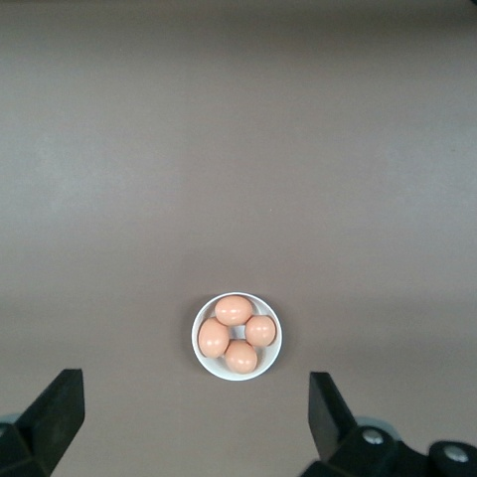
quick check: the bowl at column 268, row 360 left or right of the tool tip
Right, I think.
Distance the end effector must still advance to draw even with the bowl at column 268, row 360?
I'd say 0.335 metres.
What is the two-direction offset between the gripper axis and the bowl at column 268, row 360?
The gripper should go 0.072 metres to the right and 0.140 metres down.
